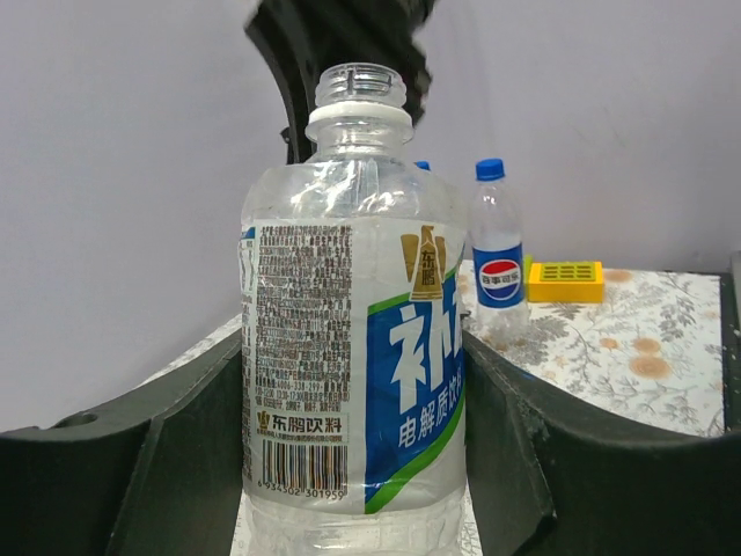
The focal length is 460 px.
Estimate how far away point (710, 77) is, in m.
0.573
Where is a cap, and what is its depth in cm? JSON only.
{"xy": [490, 170], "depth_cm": 49.0}
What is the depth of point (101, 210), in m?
0.641
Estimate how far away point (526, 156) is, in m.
0.738
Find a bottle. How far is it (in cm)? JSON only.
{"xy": [353, 234], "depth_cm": 10.2}
